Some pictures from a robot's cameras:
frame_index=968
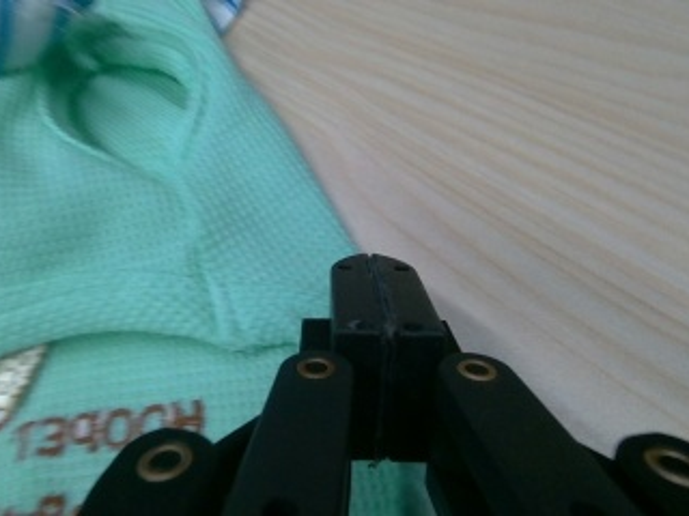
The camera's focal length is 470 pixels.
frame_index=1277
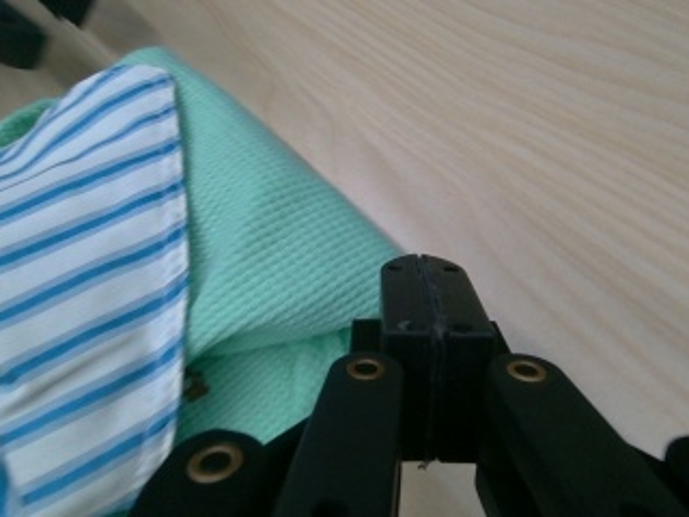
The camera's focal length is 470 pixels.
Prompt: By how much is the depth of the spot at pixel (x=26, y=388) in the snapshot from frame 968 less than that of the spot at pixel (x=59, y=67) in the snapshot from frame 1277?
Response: 134mm.

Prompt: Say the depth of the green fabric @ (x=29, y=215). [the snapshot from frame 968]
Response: 110mm.

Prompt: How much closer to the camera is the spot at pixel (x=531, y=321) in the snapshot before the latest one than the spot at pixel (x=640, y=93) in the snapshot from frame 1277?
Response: 56mm.

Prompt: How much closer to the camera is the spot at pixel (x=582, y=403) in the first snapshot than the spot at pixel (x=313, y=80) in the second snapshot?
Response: 89mm.

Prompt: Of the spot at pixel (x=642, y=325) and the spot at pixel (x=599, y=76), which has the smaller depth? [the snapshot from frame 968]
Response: The spot at pixel (x=642, y=325).

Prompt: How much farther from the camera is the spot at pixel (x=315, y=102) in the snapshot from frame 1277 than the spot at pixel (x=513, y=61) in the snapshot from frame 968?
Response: 28mm.

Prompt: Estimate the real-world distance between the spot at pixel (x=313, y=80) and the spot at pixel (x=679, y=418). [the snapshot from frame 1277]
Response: 178mm.

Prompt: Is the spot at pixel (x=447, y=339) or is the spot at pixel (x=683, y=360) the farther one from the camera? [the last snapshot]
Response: The spot at pixel (x=683, y=360).

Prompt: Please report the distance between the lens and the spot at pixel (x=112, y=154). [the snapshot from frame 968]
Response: 140mm.

